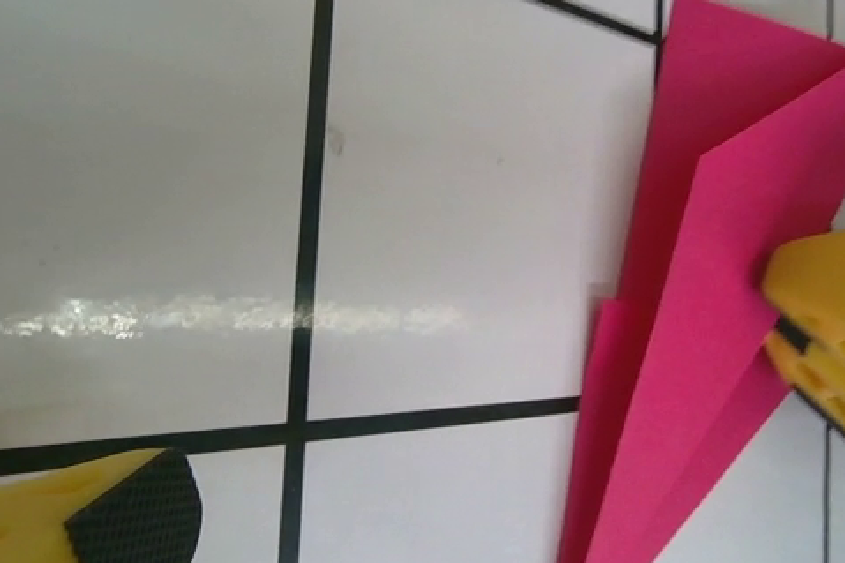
How far off is the paper at (695, 313) from whoever took this picture in cm? Return JSON.
Answer: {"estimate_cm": 17.7}
With respect to the gripper, is the paper at (695, 313) located on the left or on the right? Return JSON.
Answer: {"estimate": "right"}
